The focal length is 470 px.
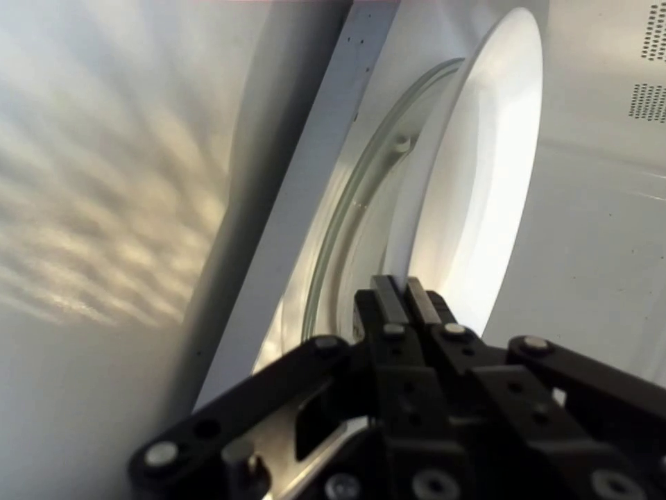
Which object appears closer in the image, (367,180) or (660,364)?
(367,180)

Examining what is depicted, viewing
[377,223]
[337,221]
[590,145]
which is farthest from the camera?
[590,145]

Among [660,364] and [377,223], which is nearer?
[377,223]

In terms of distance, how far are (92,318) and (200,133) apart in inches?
3.79

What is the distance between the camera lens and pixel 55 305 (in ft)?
0.609

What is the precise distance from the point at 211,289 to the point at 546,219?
323 mm

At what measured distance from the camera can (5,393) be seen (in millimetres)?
180

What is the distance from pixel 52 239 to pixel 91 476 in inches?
5.34

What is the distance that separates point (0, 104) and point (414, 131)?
20.5 cm

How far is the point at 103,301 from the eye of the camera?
0.671ft

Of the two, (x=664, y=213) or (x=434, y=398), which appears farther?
(x=664, y=213)

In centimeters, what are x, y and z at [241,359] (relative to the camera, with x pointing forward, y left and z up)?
(25.3, 5.0, -5.9)

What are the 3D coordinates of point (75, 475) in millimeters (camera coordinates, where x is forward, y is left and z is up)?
(225, 127, -111)

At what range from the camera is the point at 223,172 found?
23.8 cm

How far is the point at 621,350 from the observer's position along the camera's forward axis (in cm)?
40.9

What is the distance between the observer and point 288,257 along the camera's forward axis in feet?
0.814

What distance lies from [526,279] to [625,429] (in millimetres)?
363

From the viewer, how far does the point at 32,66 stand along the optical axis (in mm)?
149

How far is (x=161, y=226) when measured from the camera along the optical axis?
0.712 ft

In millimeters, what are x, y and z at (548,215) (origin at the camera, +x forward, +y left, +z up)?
(444, -194, 31)

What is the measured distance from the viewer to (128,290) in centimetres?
21.4

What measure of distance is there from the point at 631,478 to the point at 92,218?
0.186 meters

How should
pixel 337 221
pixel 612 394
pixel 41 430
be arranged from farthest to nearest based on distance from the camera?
pixel 337 221
pixel 41 430
pixel 612 394
